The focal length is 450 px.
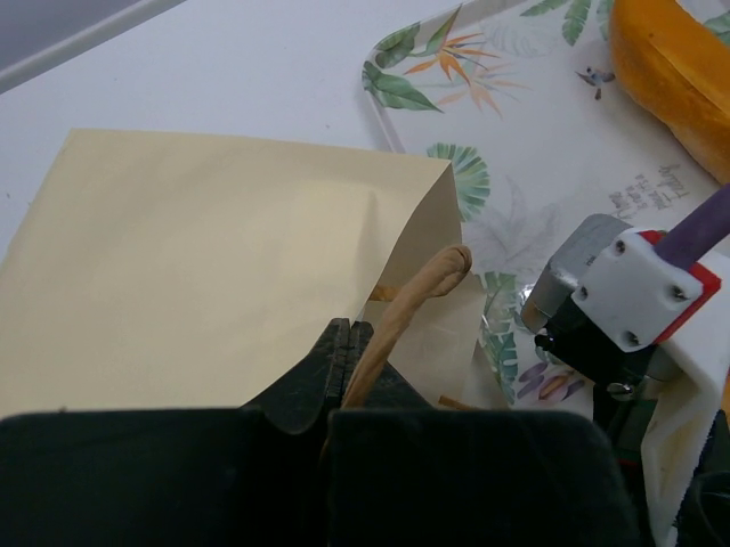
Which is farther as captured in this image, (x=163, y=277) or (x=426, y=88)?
(x=426, y=88)

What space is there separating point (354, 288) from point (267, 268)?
4.7cm

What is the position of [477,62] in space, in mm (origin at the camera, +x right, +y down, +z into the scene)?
(92, -184, 375)

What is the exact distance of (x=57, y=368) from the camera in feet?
0.785

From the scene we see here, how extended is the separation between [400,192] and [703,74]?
0.799 feet

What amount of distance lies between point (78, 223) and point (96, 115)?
221 mm

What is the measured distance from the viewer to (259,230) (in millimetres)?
211

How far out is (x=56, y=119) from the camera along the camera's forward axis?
0.429 metres

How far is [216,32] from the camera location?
0.428m

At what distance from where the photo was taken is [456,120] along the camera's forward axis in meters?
0.364

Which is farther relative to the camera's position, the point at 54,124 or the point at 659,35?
the point at 54,124

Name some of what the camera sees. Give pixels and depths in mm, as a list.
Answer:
- paper bag (205, 262): 218 mm

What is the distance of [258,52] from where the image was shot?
41.5cm

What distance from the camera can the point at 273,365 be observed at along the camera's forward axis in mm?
187

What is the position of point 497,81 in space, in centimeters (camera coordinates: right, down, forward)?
(10.7, -16.4, 36.7)

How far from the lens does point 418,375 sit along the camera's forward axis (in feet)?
0.959

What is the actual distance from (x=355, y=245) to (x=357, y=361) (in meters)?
0.090

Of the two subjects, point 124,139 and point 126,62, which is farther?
point 126,62
